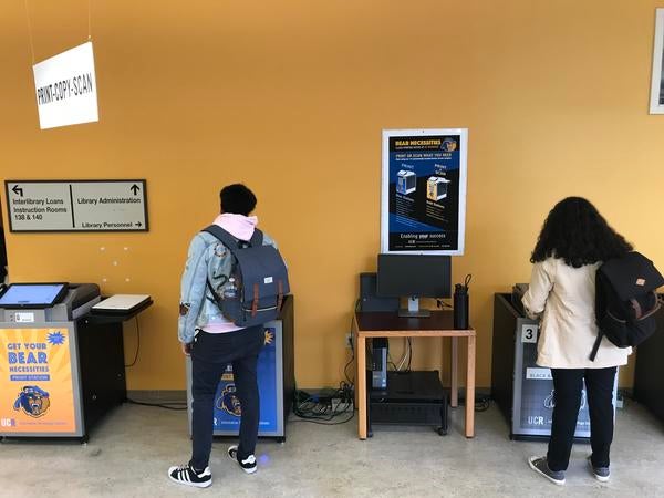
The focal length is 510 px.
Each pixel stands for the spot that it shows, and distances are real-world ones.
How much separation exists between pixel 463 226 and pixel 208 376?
1.82m

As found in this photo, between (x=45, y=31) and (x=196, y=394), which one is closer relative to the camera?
(x=196, y=394)

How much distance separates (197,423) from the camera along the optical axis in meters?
2.40

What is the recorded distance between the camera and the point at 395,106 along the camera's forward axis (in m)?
3.16

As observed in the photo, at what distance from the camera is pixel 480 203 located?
127 inches

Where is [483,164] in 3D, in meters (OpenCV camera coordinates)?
(0.95, -0.53, 3.20)

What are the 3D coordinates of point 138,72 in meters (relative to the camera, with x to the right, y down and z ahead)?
(-1.20, -1.10, 3.18)

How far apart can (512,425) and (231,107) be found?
251cm

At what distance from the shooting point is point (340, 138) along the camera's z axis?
320 centimetres

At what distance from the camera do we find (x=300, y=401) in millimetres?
3383

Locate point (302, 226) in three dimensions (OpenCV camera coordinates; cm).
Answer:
(-19, -15, 329)

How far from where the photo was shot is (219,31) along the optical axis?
312 centimetres

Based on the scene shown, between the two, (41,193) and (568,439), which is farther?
(41,193)

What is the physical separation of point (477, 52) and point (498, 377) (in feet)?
6.64

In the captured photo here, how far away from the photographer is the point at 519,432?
286 centimetres

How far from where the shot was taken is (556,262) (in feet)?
7.55

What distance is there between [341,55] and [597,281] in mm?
1945

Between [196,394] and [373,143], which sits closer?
[196,394]

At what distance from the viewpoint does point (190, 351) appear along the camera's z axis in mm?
2395

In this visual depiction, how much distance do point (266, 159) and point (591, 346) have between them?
6.88 feet

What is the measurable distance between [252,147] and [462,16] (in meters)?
1.50
